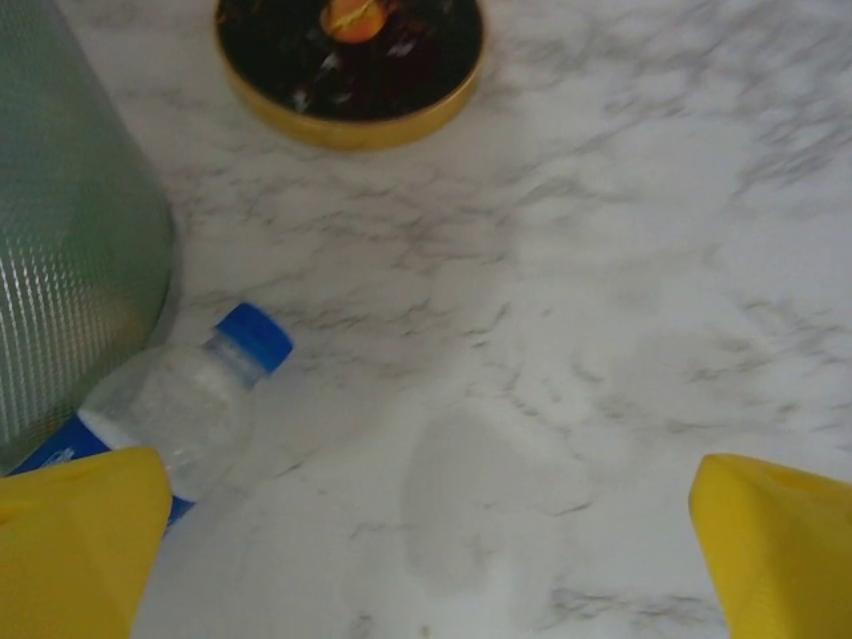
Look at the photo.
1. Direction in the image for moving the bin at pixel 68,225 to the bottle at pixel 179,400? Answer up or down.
Down
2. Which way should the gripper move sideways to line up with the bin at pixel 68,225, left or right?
Left
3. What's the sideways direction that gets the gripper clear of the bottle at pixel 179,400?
Right
